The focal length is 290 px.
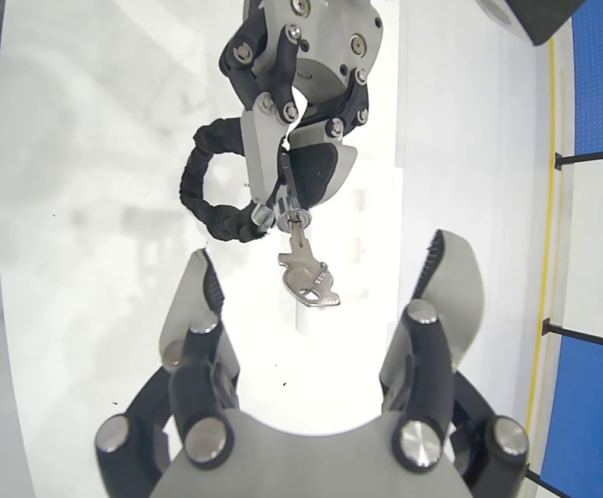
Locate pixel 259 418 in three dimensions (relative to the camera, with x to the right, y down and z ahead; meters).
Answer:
(-0.073, 0.289, 0.486)

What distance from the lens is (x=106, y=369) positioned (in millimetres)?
381

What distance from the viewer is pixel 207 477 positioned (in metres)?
0.055

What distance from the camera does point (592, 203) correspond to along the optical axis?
217.0 cm

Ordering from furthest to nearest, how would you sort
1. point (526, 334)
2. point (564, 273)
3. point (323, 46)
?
point (564, 273)
point (526, 334)
point (323, 46)

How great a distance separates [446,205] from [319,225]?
1.336 m

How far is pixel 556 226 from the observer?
7.570ft

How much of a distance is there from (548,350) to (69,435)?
3.590 metres

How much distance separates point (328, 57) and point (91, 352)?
43.2 cm

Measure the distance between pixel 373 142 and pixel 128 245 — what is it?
0.440 m

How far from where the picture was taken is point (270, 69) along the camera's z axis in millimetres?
138

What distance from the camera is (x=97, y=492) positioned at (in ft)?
1.251

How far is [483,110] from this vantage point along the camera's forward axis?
5.264 feet

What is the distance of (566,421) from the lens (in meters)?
2.322

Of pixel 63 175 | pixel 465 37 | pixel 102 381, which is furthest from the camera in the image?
pixel 465 37

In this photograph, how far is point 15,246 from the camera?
32.9 centimetres

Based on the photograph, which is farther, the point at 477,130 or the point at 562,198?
the point at 562,198

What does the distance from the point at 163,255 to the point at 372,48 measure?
0.358m

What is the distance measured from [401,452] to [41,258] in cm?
43.7

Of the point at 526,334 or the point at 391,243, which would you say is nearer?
the point at 391,243

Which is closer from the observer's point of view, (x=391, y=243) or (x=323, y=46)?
(x=323, y=46)

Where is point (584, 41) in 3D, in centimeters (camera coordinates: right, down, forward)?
(230.0, -169.5, 188.6)

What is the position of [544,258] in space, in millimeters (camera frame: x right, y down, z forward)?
(2120, 82, 2241)
